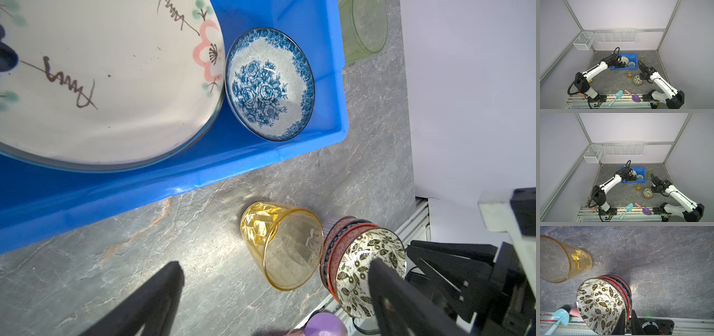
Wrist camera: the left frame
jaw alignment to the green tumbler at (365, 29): 5.0 inches right / 4.9 inches up.
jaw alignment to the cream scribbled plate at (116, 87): 5.3 inches left / 2.8 inches up.
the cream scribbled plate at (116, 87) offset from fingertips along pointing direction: 4.6 inches.
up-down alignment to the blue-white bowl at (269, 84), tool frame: 2.5 inches up.
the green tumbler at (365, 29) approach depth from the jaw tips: 9.3 inches.
